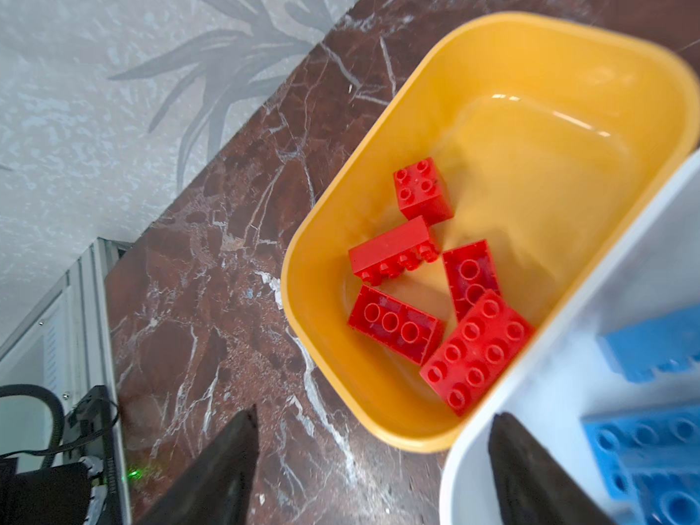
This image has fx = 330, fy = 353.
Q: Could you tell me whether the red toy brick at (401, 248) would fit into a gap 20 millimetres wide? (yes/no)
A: no
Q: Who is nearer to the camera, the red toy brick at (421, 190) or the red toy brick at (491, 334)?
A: the red toy brick at (491, 334)
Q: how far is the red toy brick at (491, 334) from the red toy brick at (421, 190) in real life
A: 100 millimetres
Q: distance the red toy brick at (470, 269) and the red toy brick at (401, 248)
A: 50 millimetres
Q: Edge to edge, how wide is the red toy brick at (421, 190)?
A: 35 millimetres
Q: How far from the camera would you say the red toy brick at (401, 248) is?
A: 241 millimetres
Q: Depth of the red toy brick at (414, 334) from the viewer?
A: 234 millimetres
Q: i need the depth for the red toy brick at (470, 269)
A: 223 millimetres
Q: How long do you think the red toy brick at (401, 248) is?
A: 63 millimetres
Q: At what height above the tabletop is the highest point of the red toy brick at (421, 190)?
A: 46 millimetres
